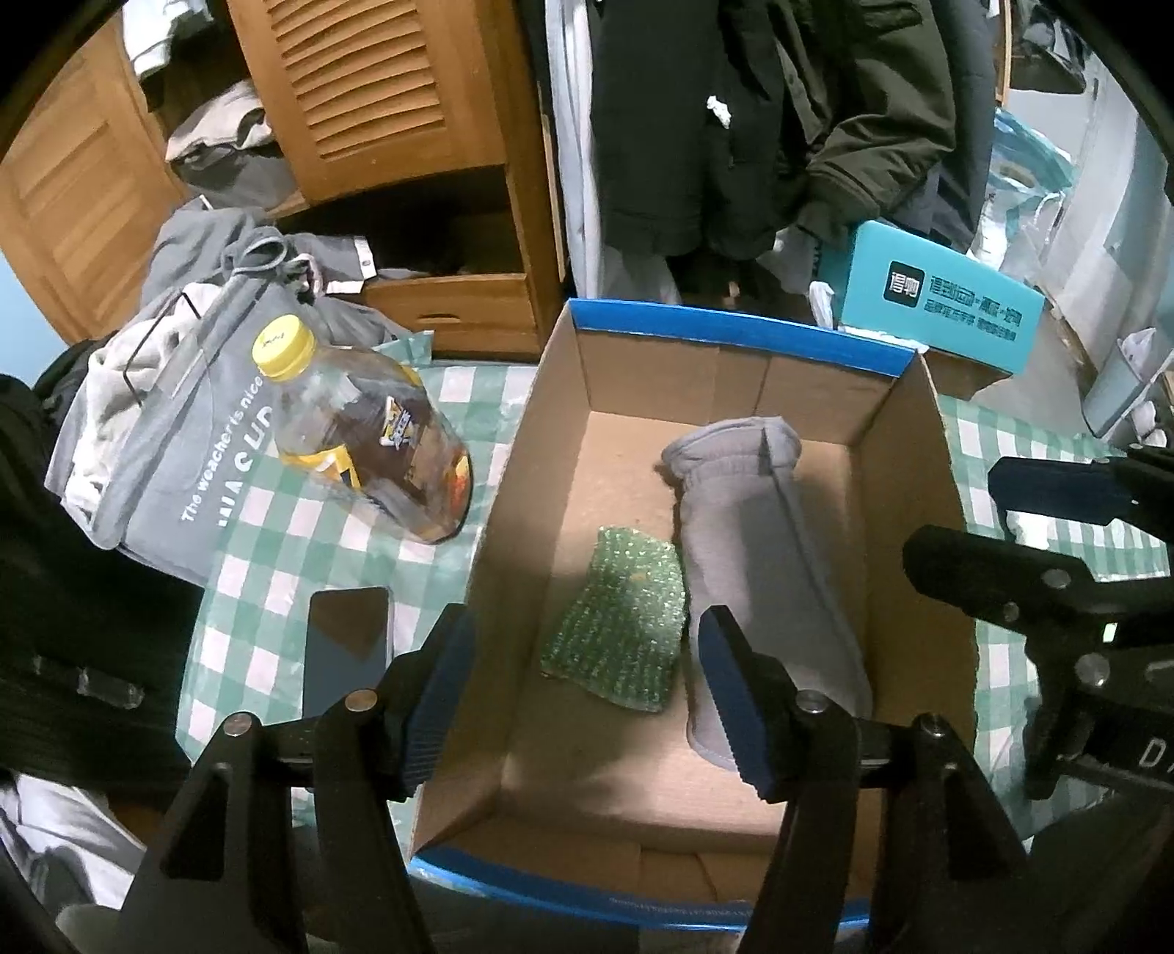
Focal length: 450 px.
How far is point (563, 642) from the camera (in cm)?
25.1
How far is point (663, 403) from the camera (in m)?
0.322
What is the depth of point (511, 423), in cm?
35.6
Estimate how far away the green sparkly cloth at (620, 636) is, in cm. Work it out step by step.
True size ≈ 10.4 cm
Endpoints: (596, 694), (662, 541)
Size in the image = √((662 − 596)² + (694 − 541)²) = 167 px
Distance from the camera = focal length × true size ÷ size in the image = 450 × 10.4 ÷ 167 = 28.0 cm
